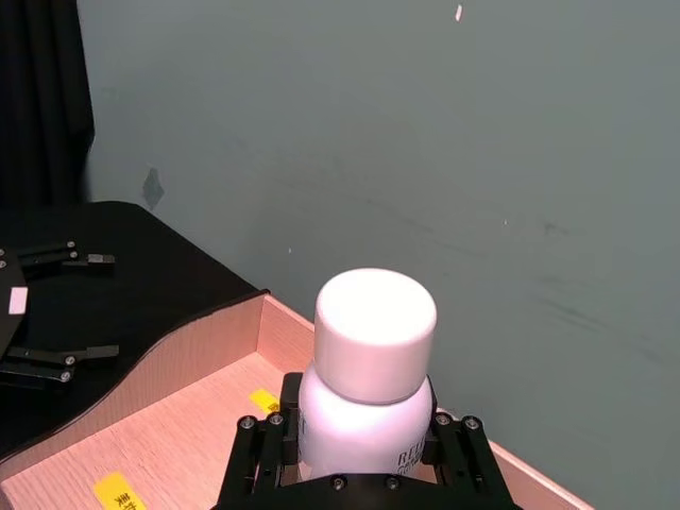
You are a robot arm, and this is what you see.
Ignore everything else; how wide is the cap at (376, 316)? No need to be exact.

It measures about 3 cm.

